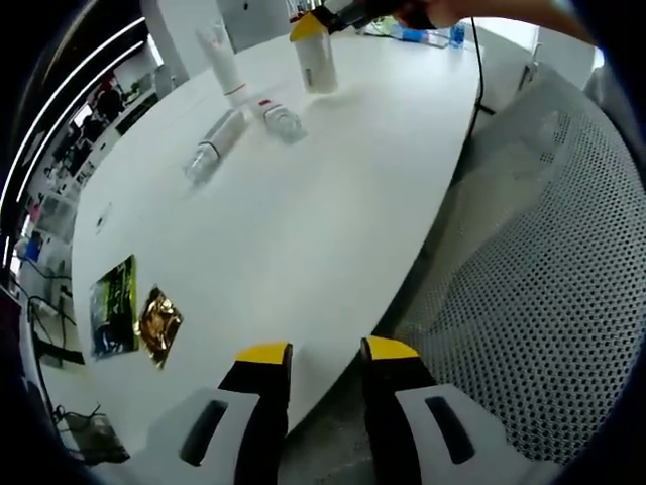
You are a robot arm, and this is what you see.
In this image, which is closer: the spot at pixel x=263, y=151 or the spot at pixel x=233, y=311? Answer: the spot at pixel x=233, y=311
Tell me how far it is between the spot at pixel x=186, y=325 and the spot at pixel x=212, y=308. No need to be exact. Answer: about 34 mm
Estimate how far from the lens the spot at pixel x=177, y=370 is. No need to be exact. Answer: about 128 mm
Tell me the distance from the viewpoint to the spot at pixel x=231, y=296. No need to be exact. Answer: about 154 mm
